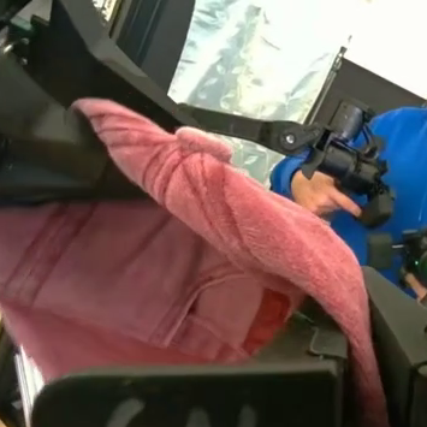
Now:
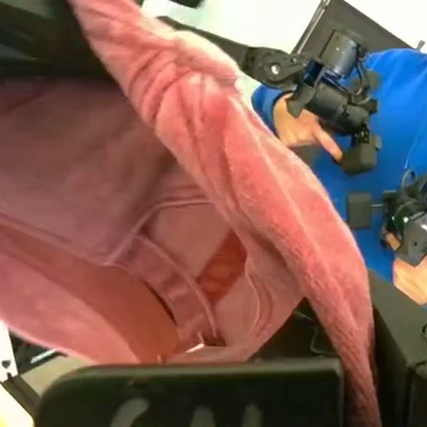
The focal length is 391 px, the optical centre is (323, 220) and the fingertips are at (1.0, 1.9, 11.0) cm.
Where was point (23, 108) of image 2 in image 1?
[87, 225]
